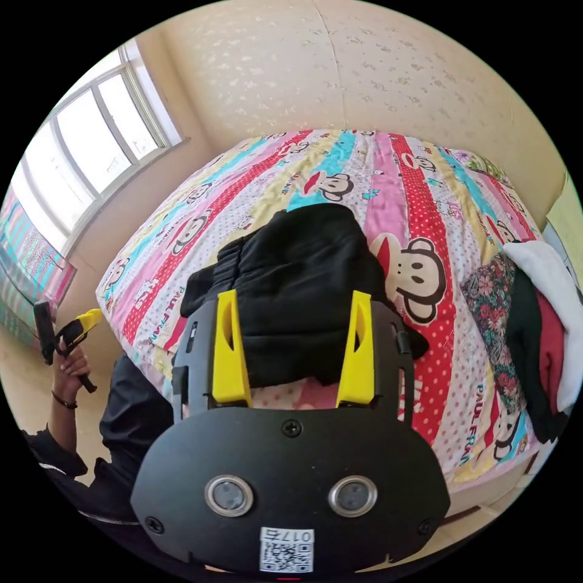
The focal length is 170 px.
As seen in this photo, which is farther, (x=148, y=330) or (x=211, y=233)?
(x=211, y=233)

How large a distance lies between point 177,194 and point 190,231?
513 millimetres

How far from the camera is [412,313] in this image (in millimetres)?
227

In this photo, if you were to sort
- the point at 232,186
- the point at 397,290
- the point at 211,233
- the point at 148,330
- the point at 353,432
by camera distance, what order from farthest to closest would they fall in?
the point at 232,186 > the point at 211,233 > the point at 148,330 > the point at 397,290 > the point at 353,432

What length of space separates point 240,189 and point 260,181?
0.076m

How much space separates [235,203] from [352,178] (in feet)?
1.228

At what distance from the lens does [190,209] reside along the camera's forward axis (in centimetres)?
54.9

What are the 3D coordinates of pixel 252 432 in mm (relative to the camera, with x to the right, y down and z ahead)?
(-12, 42, 43)

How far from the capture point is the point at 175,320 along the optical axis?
301 mm

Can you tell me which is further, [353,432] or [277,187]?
[277,187]

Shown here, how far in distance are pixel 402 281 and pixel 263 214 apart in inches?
13.84

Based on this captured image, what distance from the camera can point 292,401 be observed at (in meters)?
0.199

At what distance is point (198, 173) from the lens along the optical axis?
781mm

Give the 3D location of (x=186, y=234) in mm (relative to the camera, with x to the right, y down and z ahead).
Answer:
(-333, -200, 458)

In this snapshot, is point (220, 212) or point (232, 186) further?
point (232, 186)

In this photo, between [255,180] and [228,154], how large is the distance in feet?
2.373

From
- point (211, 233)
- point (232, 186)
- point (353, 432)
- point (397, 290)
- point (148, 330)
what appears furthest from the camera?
point (232, 186)

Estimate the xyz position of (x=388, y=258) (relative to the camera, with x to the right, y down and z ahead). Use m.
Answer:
(0.182, -0.075, 0.288)

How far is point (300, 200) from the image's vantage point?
40.5cm

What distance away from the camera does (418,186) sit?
37.7 centimetres

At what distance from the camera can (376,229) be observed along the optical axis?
0.329m

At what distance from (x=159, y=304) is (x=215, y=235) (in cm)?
22.3

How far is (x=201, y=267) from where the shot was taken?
358 mm
